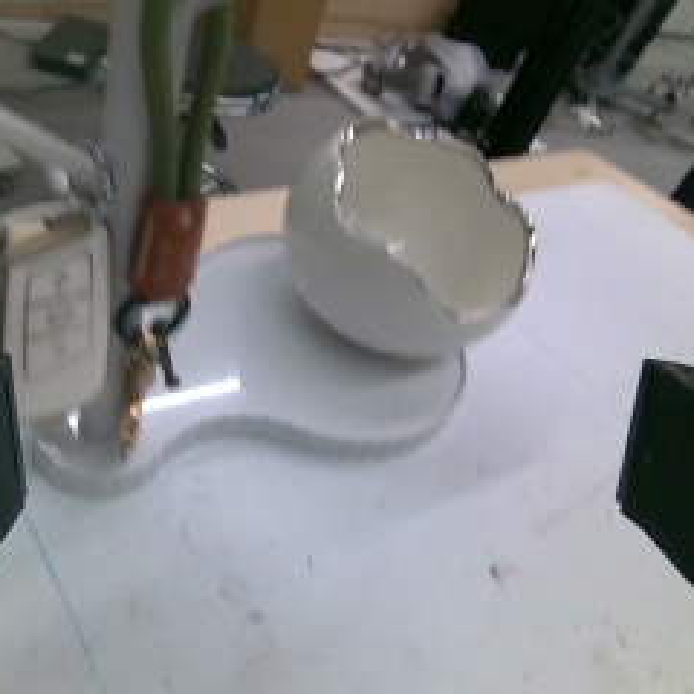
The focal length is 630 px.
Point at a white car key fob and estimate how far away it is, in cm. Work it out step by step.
Location: (47, 253)
Edge pixels: (44, 203), (44, 417)
Span in pixels = 417 - 203 = 214 px
Physical span ≈ 6.6 cm
Distance from the camera = focal length × physical span / span in pixels = 630 × 6.6 / 214 = 19.4 cm
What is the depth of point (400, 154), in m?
0.348
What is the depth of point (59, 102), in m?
1.889
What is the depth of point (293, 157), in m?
2.007
